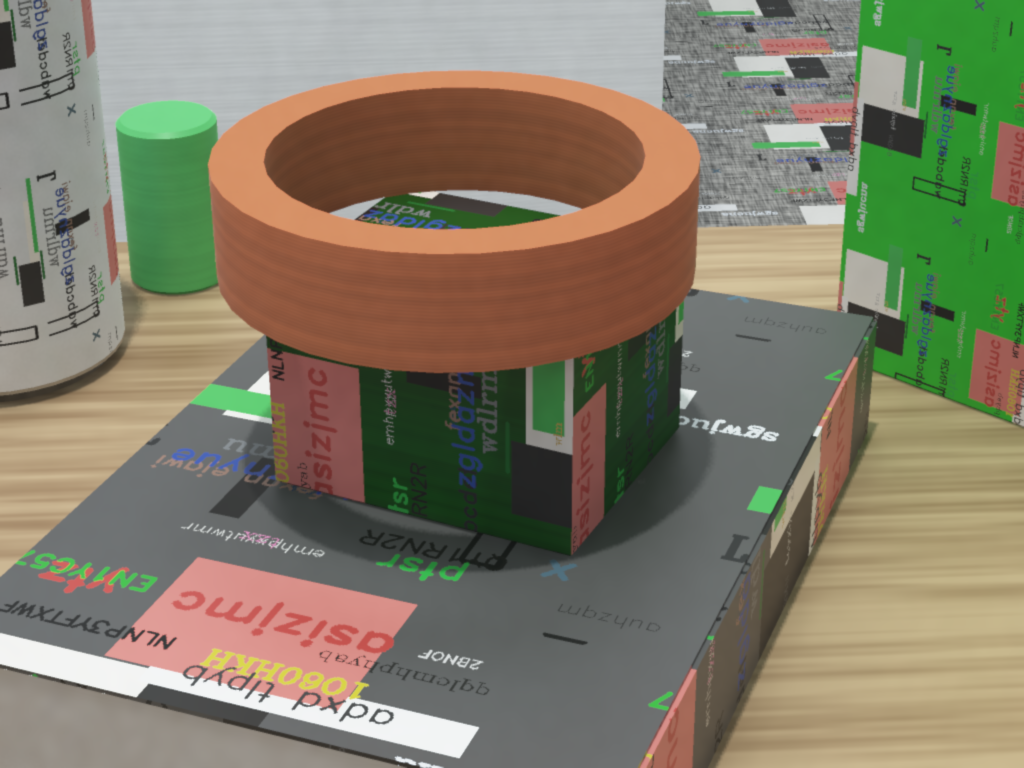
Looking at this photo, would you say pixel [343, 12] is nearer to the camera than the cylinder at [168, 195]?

no

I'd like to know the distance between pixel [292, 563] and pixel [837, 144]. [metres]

2.307 m

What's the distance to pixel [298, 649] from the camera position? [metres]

0.385 m

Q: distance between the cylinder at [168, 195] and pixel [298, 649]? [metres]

0.227 m

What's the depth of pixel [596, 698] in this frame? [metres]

0.371 m

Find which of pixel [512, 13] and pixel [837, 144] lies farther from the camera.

pixel [837, 144]

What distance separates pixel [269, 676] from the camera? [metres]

0.378 m

